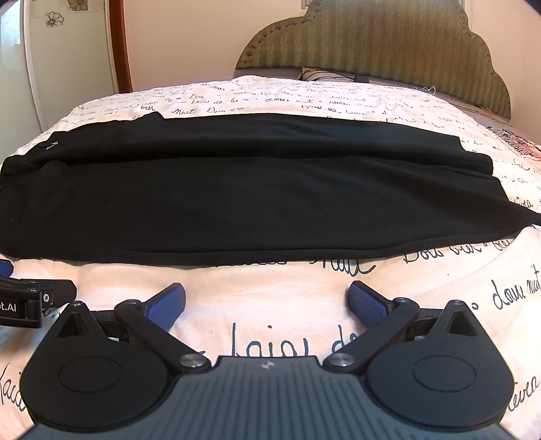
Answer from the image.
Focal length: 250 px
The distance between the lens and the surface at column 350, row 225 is 194 millimeters.
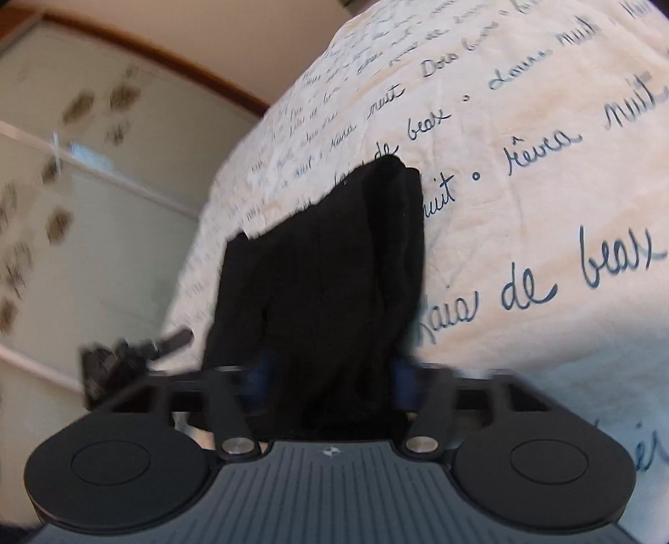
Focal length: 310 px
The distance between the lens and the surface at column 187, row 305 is 548 millimeters.
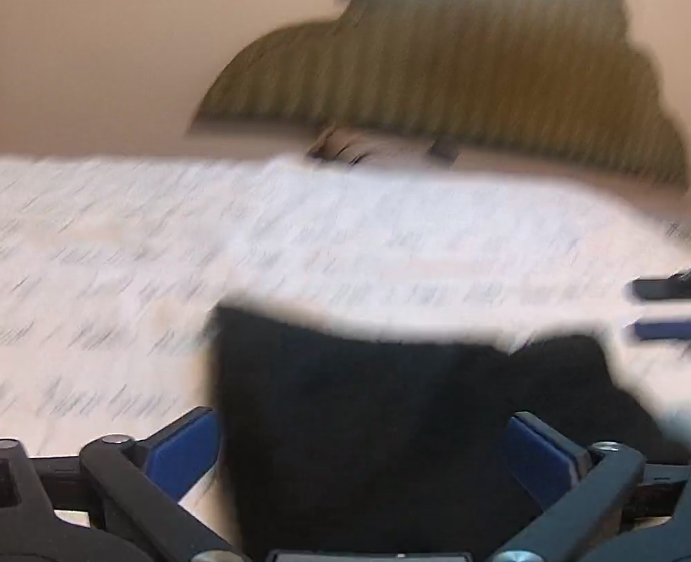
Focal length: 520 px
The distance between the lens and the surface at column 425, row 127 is 1612 millimeters.
